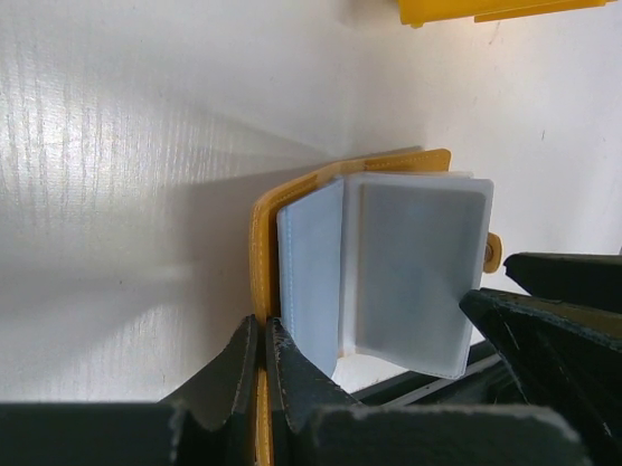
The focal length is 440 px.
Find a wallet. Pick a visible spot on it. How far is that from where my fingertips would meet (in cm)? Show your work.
Where the fingertips would meet: at (253, 323), depth ≈ 14.9 cm
Wallet: at (327, 273), depth ≈ 18.2 cm
Forward = object depth - fingertip depth = 18.2 - 14.9 = 3.3 cm
Right of the fingertips ≈ 3.0 cm
Down from the fingertips ≈ -1.7 cm
Straight-line distance = √(forward² + right² + down²) = √(3.3² + 3.0² + (-1.7)²) = 4.8 cm
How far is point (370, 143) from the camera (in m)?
0.205
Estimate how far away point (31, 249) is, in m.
0.127
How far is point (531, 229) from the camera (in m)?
0.360
